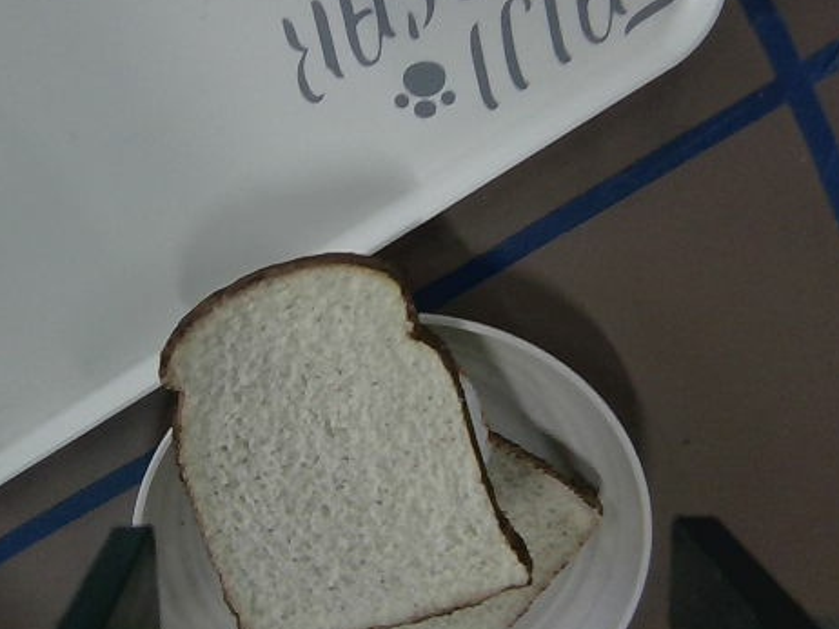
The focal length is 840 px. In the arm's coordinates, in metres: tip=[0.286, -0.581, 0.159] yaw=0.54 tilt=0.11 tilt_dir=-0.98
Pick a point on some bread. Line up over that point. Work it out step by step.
Bread: pixel (335, 479)
Where the gripper would land: (379, 328)
Offset right in the picture: about -0.016 m
Offset up in the picture: about -0.054 m
Picture right, in the arm's axes = (cos(yaw), sin(yaw)) = (cos(0.54), sin(0.54)) = (0.858, 0.514)
Picture up, in the arm's axes = (-sin(yaw), cos(yaw)) = (-0.514, 0.858)
Move = offset right * picture right + offset up * picture up = -0.016 * (0.858, 0.514) + (-0.054) * (-0.514, 0.858) = (0.014, -0.055) m
New position = tip + move = (0.286, -0.581) + (0.014, -0.055) = (0.300, -0.636) m
Length of the move = sqrt(0.014^2 + (-0.055)^2) = 0.057 m
Lined up before the move (within 0.02 m)? 0.057 >= 0.02, so no
